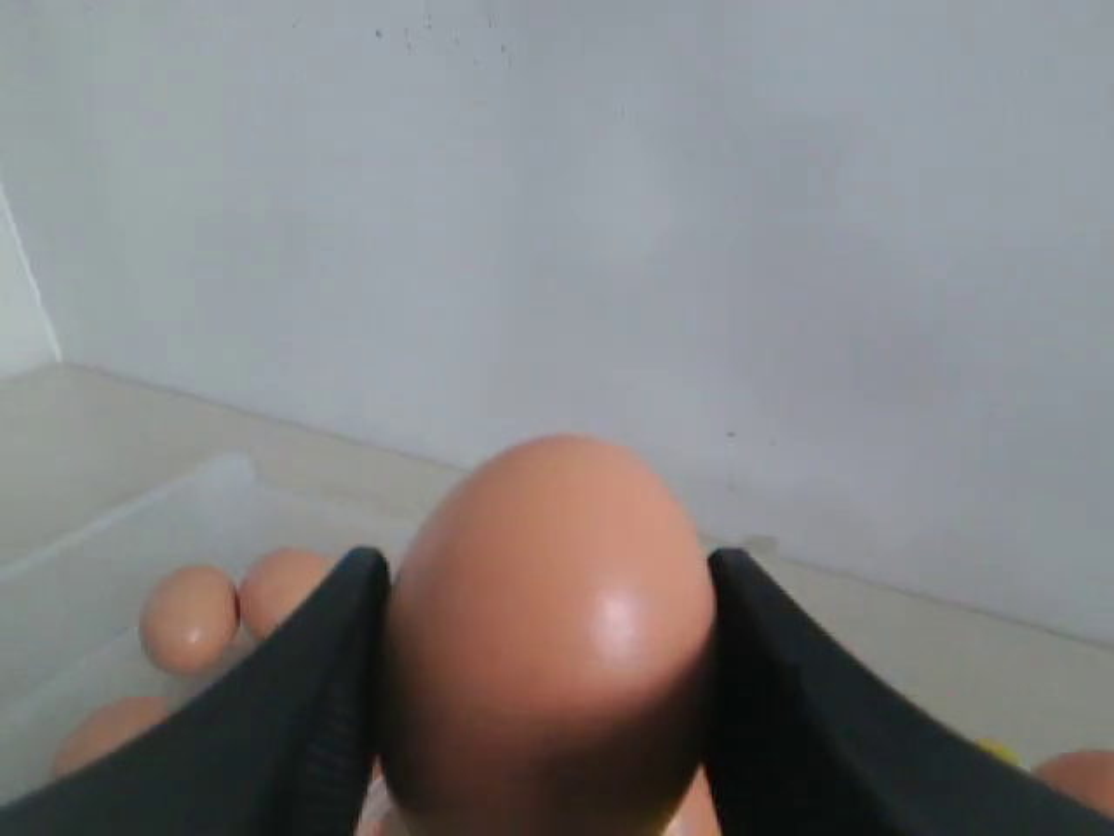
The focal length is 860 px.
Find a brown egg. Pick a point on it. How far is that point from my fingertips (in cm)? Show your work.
Where the fingertips would meet: at (550, 610), depth ≈ 12.0 cm
Brown egg: at (550, 610), depth ≈ 9.8 cm
Ahead = object depth − fingertip depth = 9.8 − 12.0 = -2.2 cm
Right of the fingertips ≈ 0.0 cm
Down from the fingertips ≈ -0.6 cm
Straight-line distance = √(ahead² + right² + down²) = √((-2.2)² + 0.0² + (-0.6)²) = 2.3 cm
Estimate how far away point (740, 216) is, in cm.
39.5
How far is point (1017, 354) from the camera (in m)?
0.345
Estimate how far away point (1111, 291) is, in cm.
31.8
